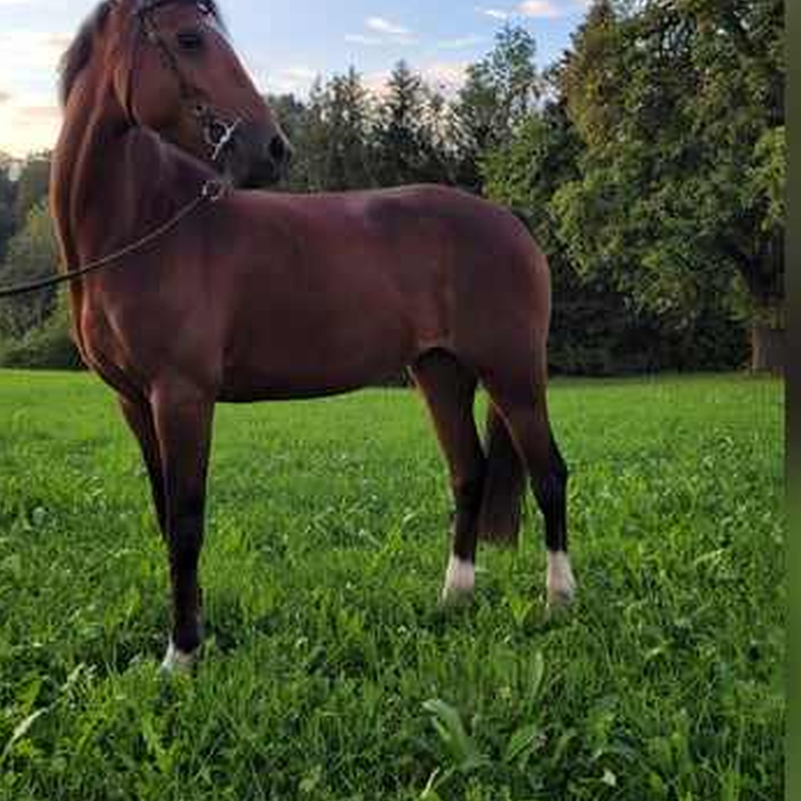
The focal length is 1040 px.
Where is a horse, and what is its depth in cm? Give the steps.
Pixel: (281, 285)
Endpoints: (65, 77), (572, 577)
Apparent span = √((572 - 65)² + (577 - 77)²) = 712 px
True span ≈ 205.0 cm
Depth = focal length · true span / apparent span = 1040 · 205.0 / 712 = 299.4 cm
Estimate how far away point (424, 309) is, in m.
3.189
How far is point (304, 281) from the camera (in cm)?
306.7
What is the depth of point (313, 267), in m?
3.082
